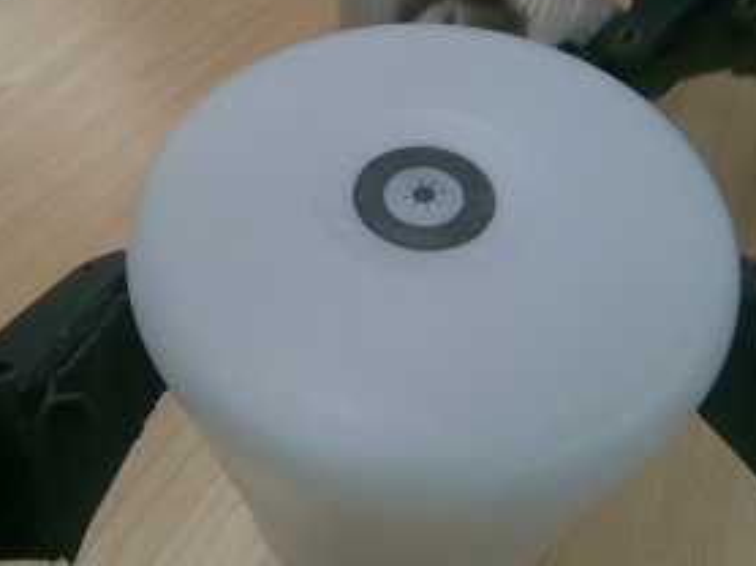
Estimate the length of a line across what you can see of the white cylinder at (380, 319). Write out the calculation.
True size ≈ 6.7 cm
Endpoints: (203, 433), (675, 132)
Size in the image = sqrt((675 - 203)^2 + (433 - 132)^2) = 560 px
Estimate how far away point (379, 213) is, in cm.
6.8
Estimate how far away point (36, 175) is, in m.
0.249
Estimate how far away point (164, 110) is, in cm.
27.3
